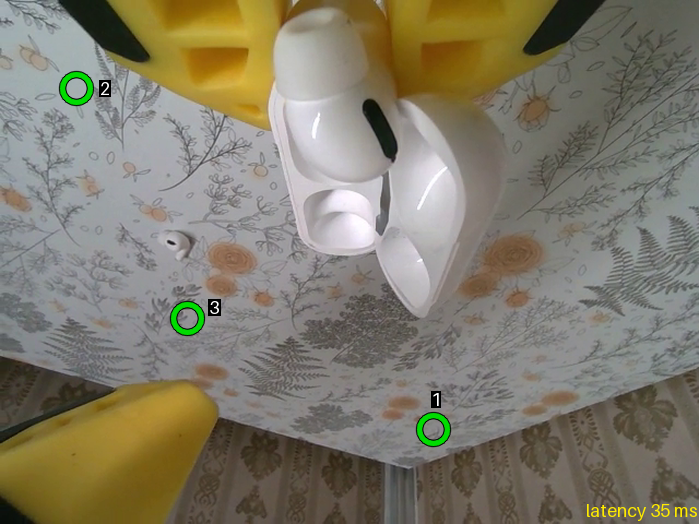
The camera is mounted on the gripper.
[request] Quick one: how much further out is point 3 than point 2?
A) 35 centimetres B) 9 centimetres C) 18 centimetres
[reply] C
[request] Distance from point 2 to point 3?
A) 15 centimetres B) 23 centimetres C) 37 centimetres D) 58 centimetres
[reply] B
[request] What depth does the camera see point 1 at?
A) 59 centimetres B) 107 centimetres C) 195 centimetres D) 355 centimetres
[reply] A
